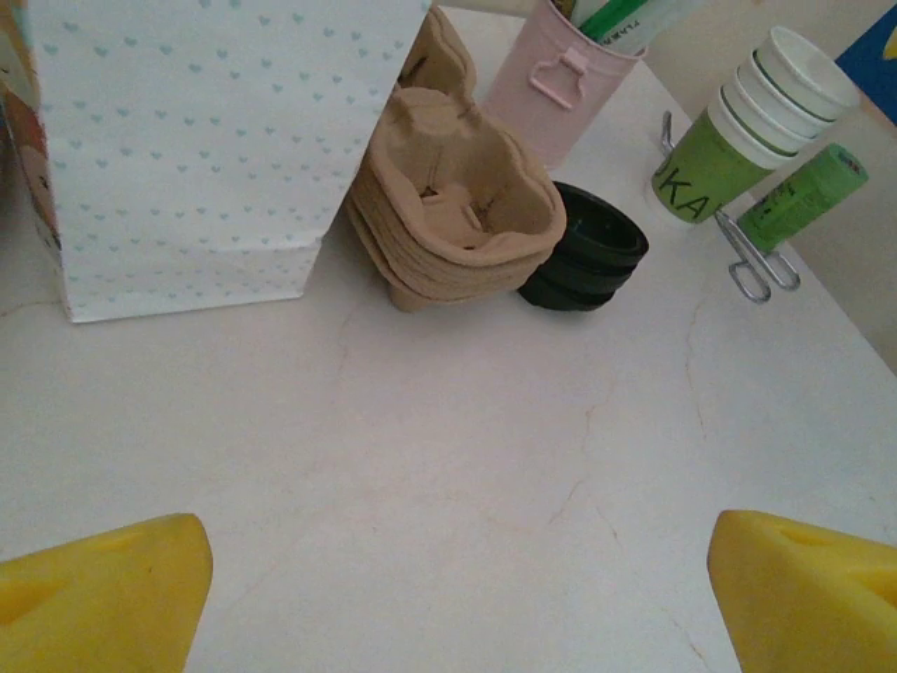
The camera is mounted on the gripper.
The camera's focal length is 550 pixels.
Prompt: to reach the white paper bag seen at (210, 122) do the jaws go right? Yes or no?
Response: No.

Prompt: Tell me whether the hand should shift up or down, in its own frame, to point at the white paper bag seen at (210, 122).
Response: Up.

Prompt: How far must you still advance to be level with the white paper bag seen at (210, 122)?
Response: Approximately 13.6 centimeters.

